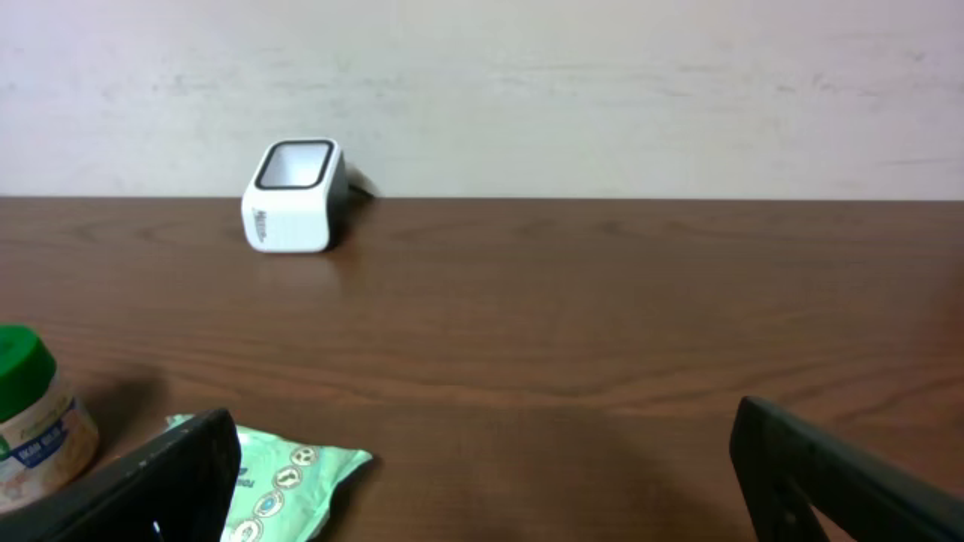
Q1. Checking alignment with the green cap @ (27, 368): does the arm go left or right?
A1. Left, no doubt.

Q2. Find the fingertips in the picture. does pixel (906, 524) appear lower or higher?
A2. Pixel (906, 524) is lower in the picture.

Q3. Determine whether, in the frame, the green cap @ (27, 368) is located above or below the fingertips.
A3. The green cap @ (27, 368) appears above the fingertips in the frame.

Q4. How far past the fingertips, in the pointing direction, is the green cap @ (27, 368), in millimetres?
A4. Estimated 132 millimetres.

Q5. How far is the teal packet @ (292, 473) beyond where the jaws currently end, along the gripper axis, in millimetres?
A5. About 113 millimetres, forward only.

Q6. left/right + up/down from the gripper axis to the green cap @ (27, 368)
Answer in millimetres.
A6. Move the gripper 233 millimetres left and 79 millimetres down.

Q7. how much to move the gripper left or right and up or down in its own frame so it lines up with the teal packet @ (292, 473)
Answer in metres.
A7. Go 0.097 metres left and 0.130 metres down.

